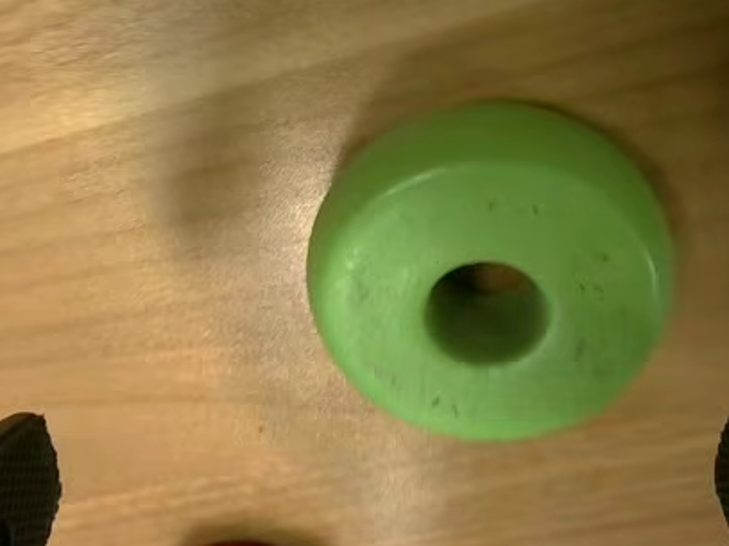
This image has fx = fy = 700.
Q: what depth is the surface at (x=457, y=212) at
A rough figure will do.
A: 0.09 meters
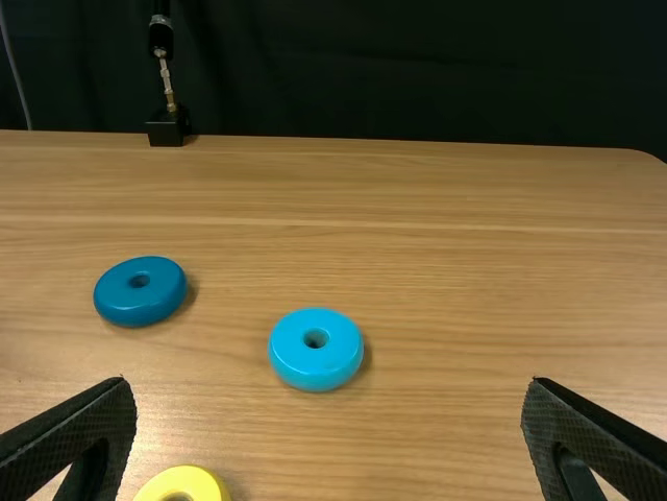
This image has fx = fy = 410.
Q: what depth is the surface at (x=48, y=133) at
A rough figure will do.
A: 0.60 meters
